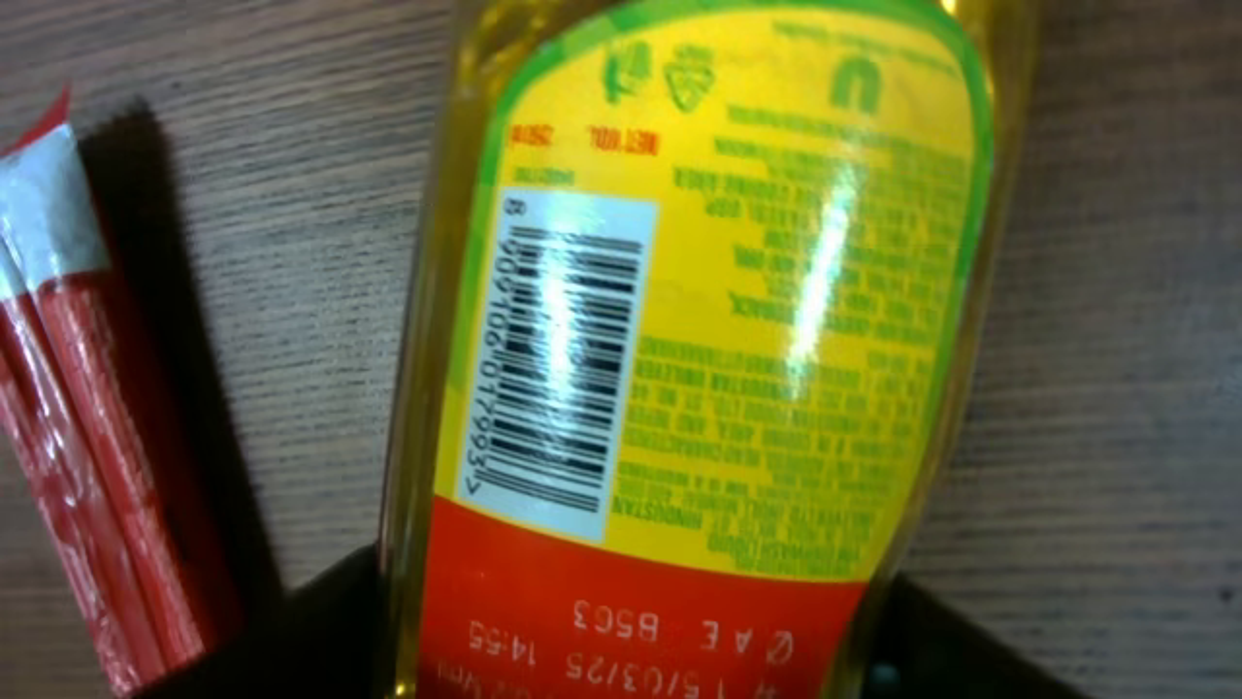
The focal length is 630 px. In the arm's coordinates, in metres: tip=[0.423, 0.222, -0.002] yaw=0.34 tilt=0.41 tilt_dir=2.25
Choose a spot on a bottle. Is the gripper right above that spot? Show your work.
Bottle: at (722, 173)
Where the gripper would land: (614, 578)
Gap right in the picture ≈ 0.016 m
Gap up in the picture ≈ 0.053 m
Picture right, in the arm's axes = (cos(yaw), sin(yaw)) = (cos(0.34), sin(0.34)) = (0.943, 0.333)
Picture up, in the arm's axes = (-sin(yaw), cos(yaw)) = (-0.333, 0.943)
Move = gap right × picture right + gap up × picture up = 0.016 × (0.943, 0.333) + 0.053 × (-0.333, 0.943) = (-0.003, 0.055) m
Goal = tip + move = (0.423, 0.222) + (-0.003, 0.055) = (0.420, 0.277) m
Length of the move = √((-0.003)² + 0.055²) = 0.055 m
Lined up (within 0.02 m)? 0.055 ≥ 0.02, so no
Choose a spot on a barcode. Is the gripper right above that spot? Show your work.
Barcode: at (563, 299)
Where the gripper would land: (614, 578)
Gap right in the picture ≈ -0.001 m
Gap up in the picture ≈ 0.040 m
Picture right, in the arm's axes = (cos(yaw), sin(yaw)) = (cos(0.34), sin(0.34)) = (0.943, 0.333)
Picture up, in the arm's axes = (-sin(yaw), cos(yaw)) = (-0.333, 0.943)
Move = gap right × picture right + gap up × picture up = -0.001 × (0.943, 0.333) + 0.040 × (-0.333, 0.943) = (-0.014, 0.037) m
Goal = tip + move = (0.423, 0.222) + (-0.014, 0.037) = (0.409, 0.259) m
Length of the move = √((-0.014)² + 0.037²) = 0.040 m
Lined up (within 0.02 m)? 0.040 ≥ 0.02, so no
